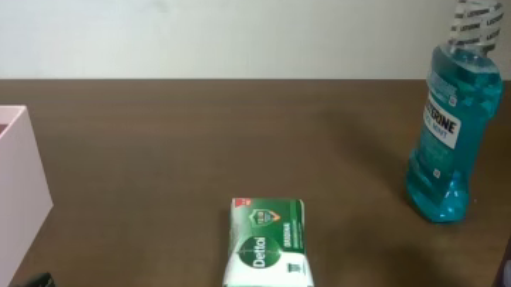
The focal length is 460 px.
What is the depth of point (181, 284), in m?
0.313
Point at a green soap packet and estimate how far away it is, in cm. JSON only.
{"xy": [266, 284], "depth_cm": 28.4}
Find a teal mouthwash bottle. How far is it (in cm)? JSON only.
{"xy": [464, 79], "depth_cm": 32.8}
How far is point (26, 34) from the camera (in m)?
0.576
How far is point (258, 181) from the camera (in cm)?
42.3
